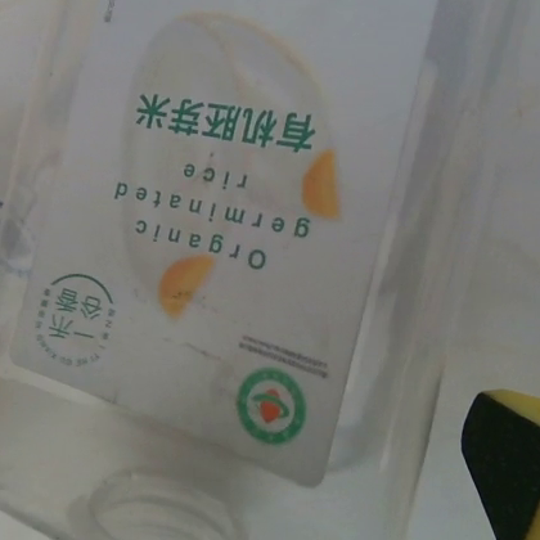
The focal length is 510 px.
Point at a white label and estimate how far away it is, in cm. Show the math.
Pixel: (208, 243)
Opposite edges: (71, 129), (387, 206)
Span in pixels = sqrt((387 - 71)^2 + (206 - 129)^2) = 325 px
Physical span: about 5.8 cm
Distance from the camera = focal length * physical span / span in pixels = 510 * 5.8 / 325 = 9.1 cm
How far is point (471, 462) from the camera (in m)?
0.092
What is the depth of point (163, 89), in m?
0.090
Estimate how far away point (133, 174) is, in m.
0.091
